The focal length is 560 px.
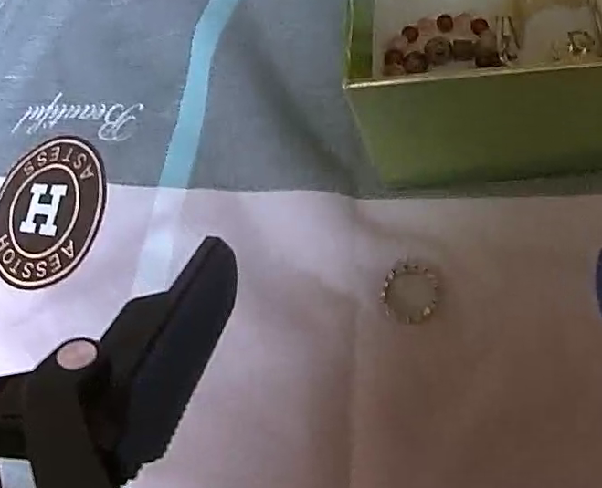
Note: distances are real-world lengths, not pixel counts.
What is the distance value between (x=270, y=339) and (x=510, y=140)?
112 mm

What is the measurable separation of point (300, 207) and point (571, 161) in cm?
10.5

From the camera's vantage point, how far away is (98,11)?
30.8cm

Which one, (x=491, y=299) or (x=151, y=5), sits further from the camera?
(x=151, y=5)

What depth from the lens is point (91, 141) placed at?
0.271m

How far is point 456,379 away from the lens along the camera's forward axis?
18.5 centimetres

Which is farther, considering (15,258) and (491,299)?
(15,258)

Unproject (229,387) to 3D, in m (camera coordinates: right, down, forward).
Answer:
(-0.028, 0.055, 0.208)

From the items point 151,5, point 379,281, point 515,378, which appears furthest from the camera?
point 151,5

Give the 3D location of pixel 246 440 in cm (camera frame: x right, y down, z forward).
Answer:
(-2.2, 7.3, 20.0)

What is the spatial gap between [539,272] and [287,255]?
0.308 ft

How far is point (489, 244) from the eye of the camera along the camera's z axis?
0.640 ft

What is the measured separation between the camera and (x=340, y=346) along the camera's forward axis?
0.660 feet

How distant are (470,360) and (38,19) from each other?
325 mm

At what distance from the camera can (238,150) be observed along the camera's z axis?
242 mm

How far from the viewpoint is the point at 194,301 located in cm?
10.3

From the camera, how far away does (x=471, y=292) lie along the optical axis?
0.631 ft

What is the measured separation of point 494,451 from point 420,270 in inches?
2.79

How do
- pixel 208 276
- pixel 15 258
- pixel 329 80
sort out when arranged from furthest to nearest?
pixel 15 258, pixel 329 80, pixel 208 276

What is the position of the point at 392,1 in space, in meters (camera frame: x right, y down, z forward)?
(0.041, -0.111, 0.239)

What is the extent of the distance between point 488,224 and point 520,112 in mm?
53

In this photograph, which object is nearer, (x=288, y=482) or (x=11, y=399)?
(x=11, y=399)

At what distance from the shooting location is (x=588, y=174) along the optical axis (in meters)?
0.190
